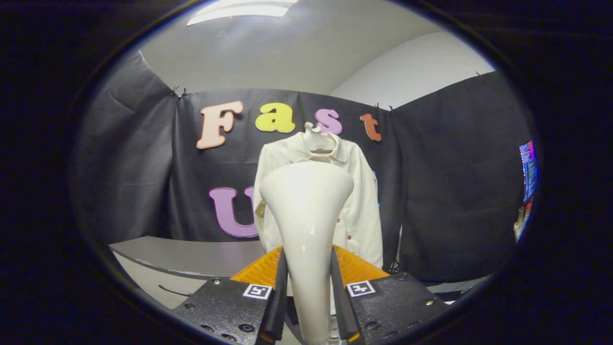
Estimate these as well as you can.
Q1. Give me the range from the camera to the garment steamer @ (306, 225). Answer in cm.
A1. 12

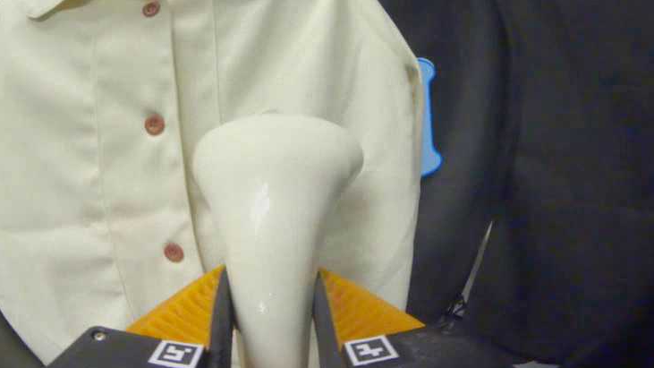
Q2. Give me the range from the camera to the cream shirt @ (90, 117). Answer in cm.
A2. 15

